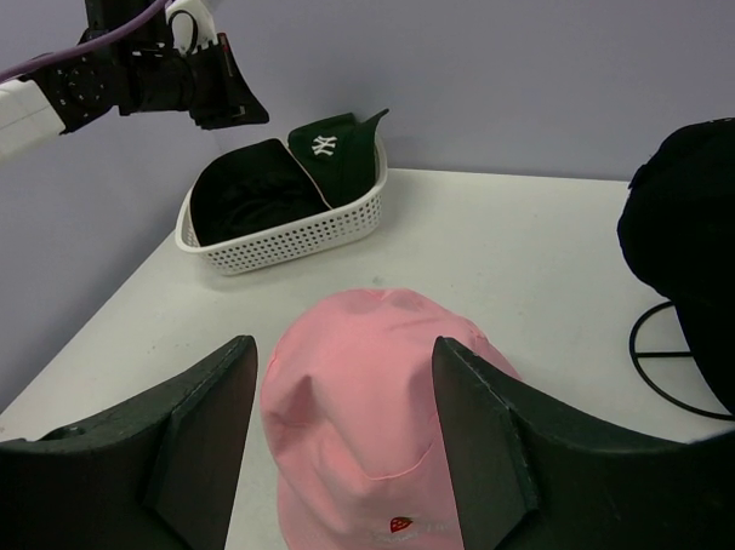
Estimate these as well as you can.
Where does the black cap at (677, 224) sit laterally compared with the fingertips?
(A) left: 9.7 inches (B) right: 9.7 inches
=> (B) right: 9.7 inches
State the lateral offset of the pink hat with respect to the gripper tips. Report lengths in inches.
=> Right: 0.2 inches.
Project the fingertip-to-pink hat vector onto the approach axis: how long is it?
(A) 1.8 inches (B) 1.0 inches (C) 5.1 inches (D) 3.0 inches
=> (A) 1.8 inches
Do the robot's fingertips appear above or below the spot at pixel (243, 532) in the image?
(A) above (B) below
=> (A) above
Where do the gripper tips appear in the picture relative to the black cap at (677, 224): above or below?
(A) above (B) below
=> (B) below
